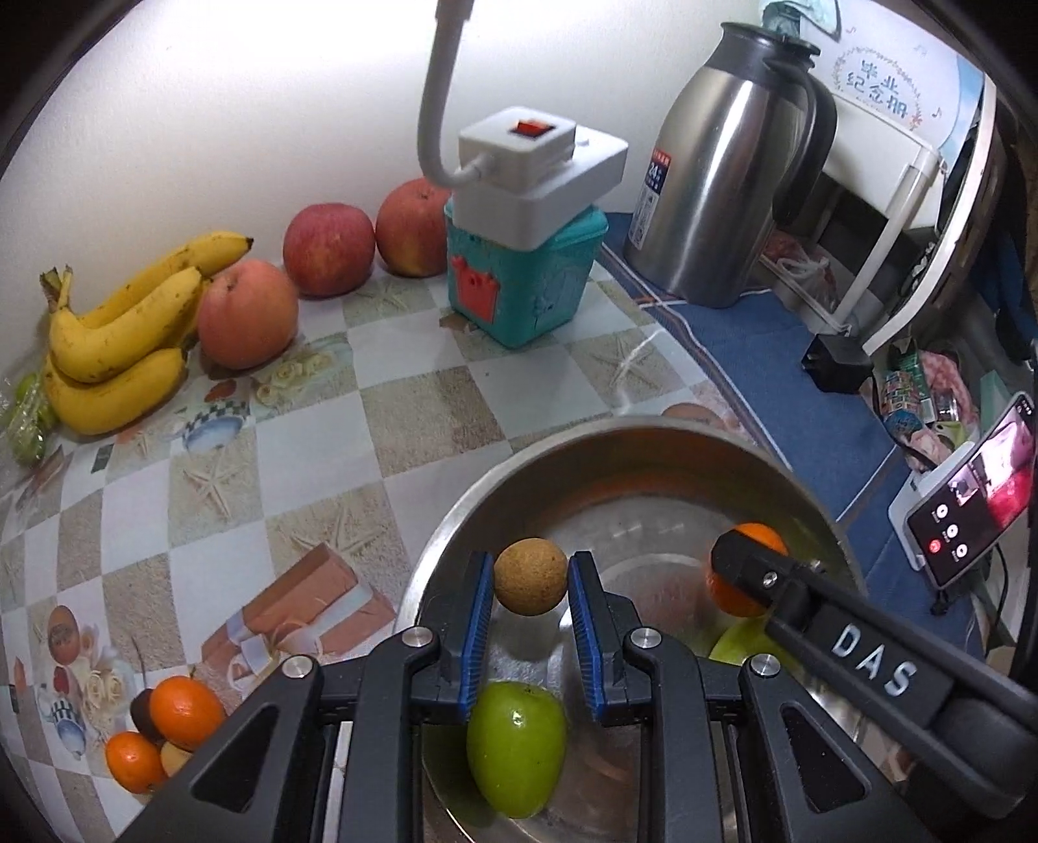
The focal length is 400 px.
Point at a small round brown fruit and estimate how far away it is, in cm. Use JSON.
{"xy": [531, 576], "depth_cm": 11.8}
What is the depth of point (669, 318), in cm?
29.4
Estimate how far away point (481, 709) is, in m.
0.121
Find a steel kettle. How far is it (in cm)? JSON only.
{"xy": [721, 169], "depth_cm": 22.4}
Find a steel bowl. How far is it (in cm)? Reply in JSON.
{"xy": [455, 519], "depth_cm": 15.1}
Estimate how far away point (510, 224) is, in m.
0.157
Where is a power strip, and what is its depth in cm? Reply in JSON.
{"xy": [530, 197], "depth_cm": 14.4}
